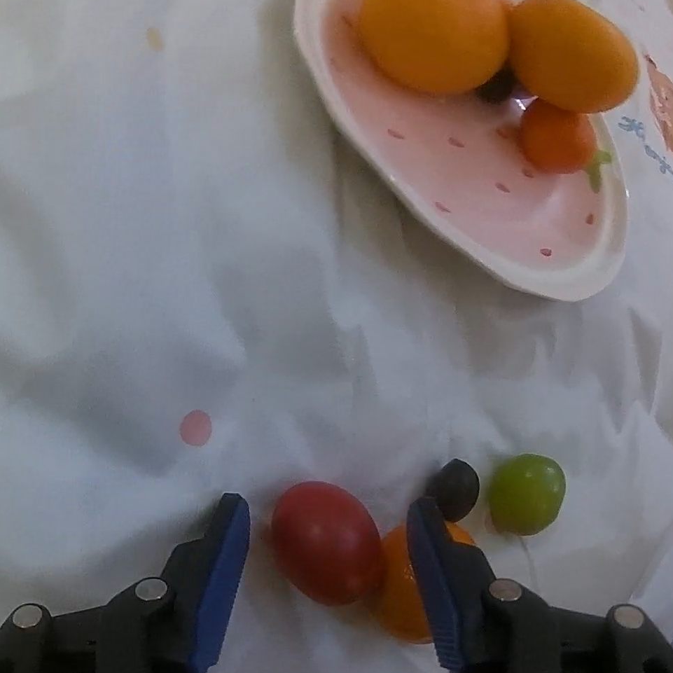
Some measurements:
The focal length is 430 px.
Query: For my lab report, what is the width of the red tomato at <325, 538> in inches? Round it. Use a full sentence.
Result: The estimated width of the red tomato at <325, 538> is 1 in.
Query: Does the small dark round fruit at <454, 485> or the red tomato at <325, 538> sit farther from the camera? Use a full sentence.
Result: For the small dark round fruit at <454, 485> versus the red tomato at <325, 538>, the deeper object is the small dark round fruit.
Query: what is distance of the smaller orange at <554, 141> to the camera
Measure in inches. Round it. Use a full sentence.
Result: In camera coordinates, the smaller orange at <554, 141> has a depth of 6 in.
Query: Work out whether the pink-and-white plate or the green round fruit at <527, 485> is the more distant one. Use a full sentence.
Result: Ranking the pink-and-white plate and the green round fruit at <527, 485> by depth, the farther comes out as the pink-and-white plate.
